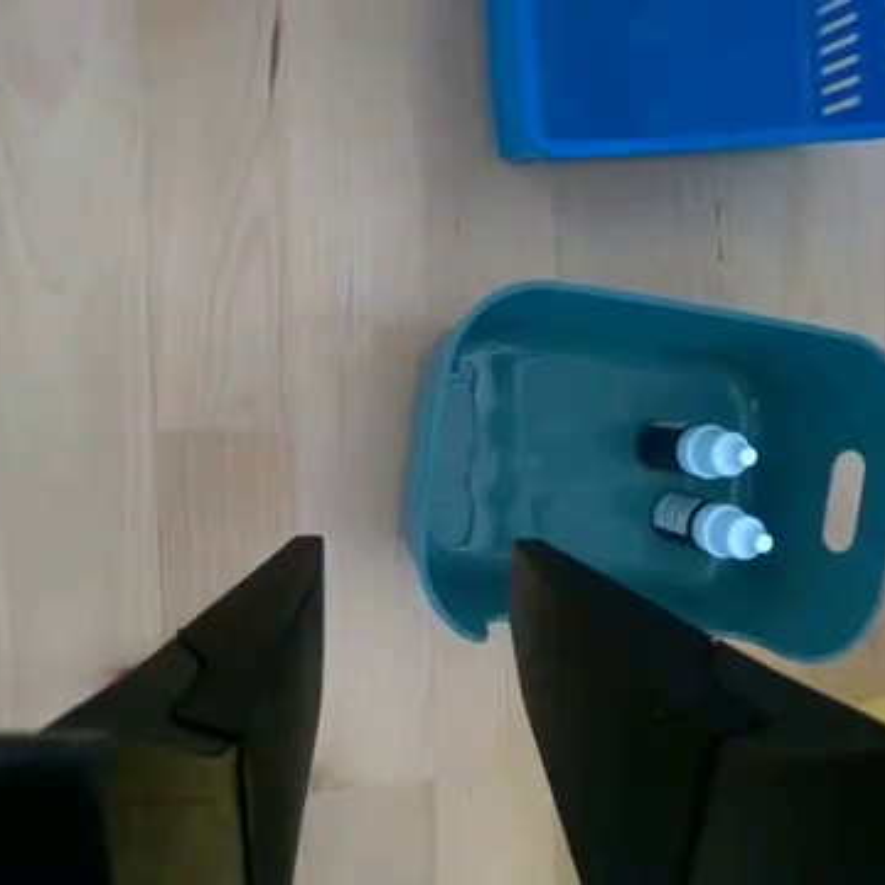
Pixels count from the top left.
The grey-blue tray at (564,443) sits 19.2 cm from the gripper's fingertips.
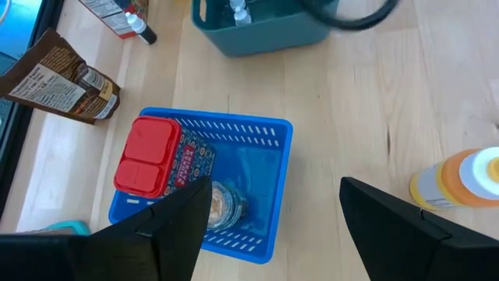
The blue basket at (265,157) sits 15.4 cm from the gripper's fingertips.
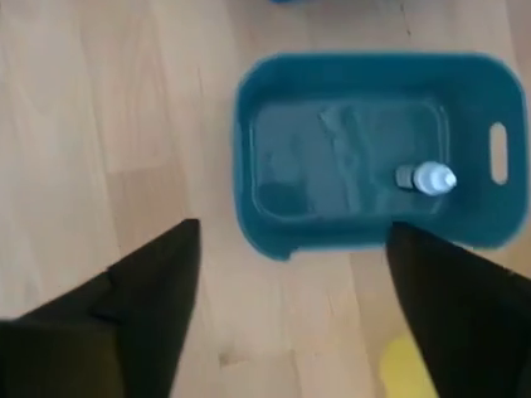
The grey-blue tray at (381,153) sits 17.4 cm from the gripper's fingertips.
